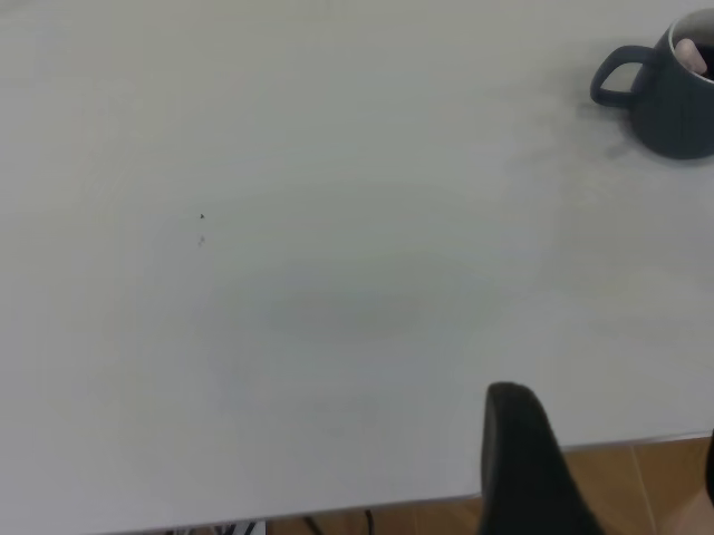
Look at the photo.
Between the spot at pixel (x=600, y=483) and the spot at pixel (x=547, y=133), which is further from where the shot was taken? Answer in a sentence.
Of the pair the spot at pixel (x=547, y=133) and the spot at pixel (x=600, y=483), the one farther out is the spot at pixel (x=600, y=483).

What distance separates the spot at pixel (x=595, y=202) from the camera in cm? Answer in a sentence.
In this image, the depth of the spot at pixel (x=595, y=202) is roughly 53.7 centimeters.

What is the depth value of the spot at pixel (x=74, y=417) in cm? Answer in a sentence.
Measured from the camera, the spot at pixel (x=74, y=417) is 47.8 centimeters away.

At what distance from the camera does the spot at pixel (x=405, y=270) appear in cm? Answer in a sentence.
The spot at pixel (x=405, y=270) appears at a camera distance of 51.8 centimeters.

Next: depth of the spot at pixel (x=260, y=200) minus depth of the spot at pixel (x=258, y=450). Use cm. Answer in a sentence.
Behind the spot at pixel (x=258, y=450), at a greater camera distance, sits the spot at pixel (x=260, y=200), by 8.5 centimeters.

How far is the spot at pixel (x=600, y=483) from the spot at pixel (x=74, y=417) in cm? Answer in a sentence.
A straight line from the spot at pixel (x=600, y=483) to the spot at pixel (x=74, y=417) would be 105.6 centimeters long.

